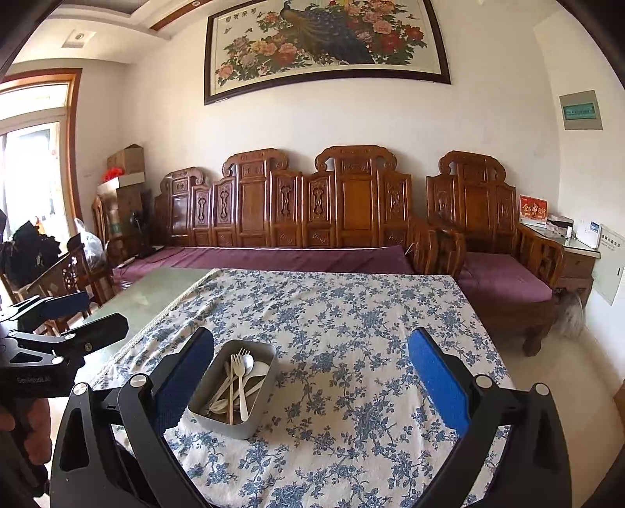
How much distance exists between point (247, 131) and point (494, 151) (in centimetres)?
176.6

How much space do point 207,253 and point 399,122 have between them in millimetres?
1563

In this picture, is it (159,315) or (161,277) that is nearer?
(159,315)

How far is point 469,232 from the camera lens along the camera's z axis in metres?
1.292

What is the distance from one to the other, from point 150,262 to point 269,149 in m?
1.176

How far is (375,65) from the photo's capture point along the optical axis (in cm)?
113.3

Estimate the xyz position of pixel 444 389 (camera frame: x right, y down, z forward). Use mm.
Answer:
(53, 50, 76)

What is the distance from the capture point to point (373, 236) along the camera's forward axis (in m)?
1.459

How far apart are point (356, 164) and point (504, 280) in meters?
1.090

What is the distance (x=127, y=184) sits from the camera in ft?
5.104

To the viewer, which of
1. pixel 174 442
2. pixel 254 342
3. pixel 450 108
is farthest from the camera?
pixel 450 108

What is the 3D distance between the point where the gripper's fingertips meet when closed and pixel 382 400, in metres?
0.360

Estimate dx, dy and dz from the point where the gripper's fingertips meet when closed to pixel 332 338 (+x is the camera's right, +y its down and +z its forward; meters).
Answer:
(0.050, 0.145, 0.437)

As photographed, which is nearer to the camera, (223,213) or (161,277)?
(161,277)

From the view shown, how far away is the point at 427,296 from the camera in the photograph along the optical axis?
0.704 meters

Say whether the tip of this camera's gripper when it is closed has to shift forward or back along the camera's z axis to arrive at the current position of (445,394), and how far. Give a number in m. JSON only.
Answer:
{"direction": "back", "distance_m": 0.055}

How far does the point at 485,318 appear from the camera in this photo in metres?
0.851

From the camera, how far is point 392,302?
693mm

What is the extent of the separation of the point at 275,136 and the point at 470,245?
1.494 metres

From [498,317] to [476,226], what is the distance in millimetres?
690

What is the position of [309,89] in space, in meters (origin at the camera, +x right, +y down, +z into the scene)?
(-0.011, -1.173, 1.316)

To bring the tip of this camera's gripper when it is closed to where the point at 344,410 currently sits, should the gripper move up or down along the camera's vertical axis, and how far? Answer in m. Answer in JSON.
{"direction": "down", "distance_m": 0.227}

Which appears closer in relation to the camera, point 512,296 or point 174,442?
point 174,442

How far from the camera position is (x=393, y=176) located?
53.74 inches

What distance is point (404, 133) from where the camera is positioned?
1.299m

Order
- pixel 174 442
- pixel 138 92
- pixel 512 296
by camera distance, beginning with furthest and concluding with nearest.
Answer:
pixel 138 92, pixel 512 296, pixel 174 442

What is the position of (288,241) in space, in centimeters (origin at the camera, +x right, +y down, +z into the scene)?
(-14.8, -14.7, 159.2)
